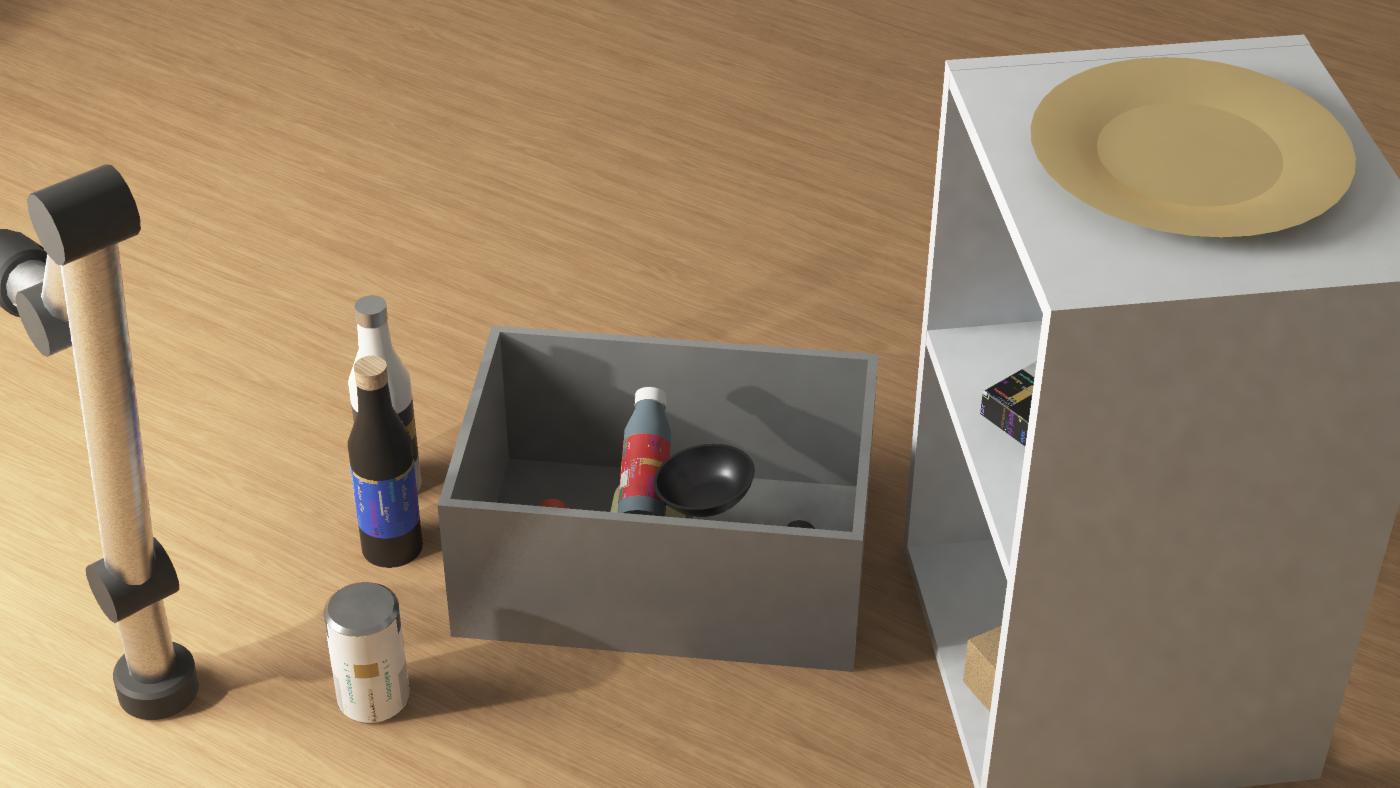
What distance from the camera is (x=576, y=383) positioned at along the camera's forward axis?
7.133ft

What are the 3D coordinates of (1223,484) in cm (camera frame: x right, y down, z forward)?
(40.2, 6.9, 167.9)

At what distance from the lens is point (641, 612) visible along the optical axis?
2013 mm

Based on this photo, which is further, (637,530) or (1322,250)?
(637,530)

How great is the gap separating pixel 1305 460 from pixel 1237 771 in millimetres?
367

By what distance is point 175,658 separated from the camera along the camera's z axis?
1.985 m

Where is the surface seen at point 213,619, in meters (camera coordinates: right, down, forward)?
(-0.463, 0.214, 2.080)

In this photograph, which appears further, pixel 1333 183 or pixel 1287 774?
pixel 1287 774

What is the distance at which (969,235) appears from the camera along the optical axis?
6.221 ft

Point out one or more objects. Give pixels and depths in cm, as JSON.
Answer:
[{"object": "plate", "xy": [1193, 147], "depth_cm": 169.3}, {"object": "can", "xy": [367, 652], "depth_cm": 191.7}]

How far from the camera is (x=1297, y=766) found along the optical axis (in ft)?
6.301

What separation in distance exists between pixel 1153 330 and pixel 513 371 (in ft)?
2.600

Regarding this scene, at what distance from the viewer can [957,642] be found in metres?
2.039

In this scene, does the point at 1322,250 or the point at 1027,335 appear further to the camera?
the point at 1027,335

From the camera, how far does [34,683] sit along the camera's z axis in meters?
2.017

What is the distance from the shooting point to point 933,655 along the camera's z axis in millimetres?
2047

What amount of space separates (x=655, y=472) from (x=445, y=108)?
0.886 metres

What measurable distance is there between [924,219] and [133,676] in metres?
1.086
